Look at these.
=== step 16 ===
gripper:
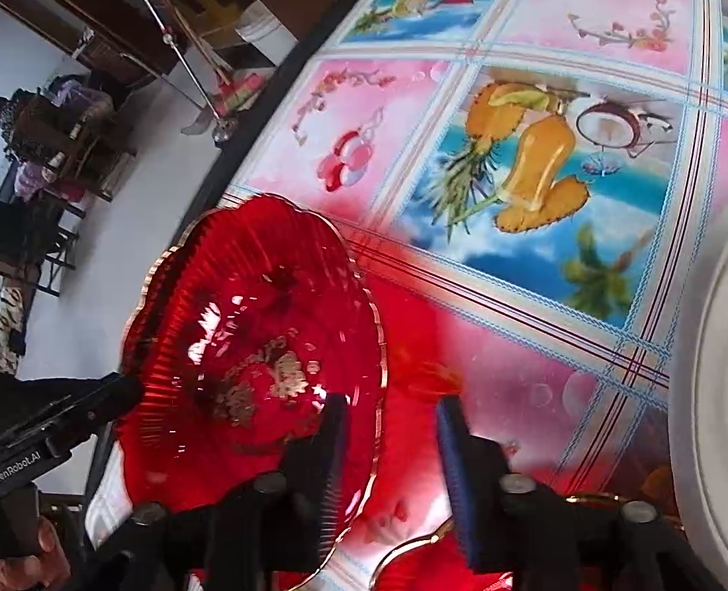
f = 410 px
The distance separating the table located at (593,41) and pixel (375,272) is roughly 19 cm.
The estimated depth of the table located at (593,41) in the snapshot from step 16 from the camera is 18 cm.
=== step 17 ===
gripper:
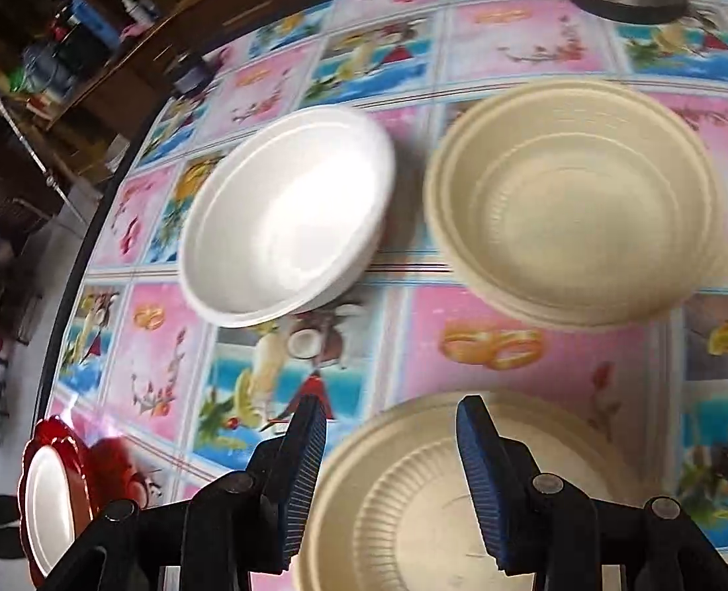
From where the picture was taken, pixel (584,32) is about 25 cm away.
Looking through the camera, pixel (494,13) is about 30 cm away.
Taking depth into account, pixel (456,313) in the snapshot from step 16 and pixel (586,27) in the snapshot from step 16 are 20 cm apart.
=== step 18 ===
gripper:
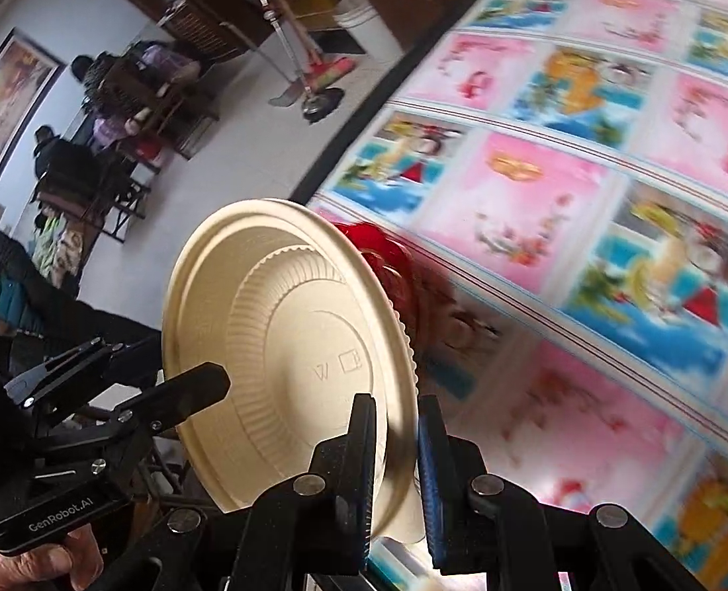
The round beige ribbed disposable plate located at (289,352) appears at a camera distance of 19 cm.
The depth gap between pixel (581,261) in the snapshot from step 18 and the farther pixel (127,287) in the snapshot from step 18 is 242 cm.
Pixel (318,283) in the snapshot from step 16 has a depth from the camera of 22 cm.
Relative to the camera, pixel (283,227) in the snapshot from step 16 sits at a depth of 21 cm.
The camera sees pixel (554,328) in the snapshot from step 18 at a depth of 26 cm.
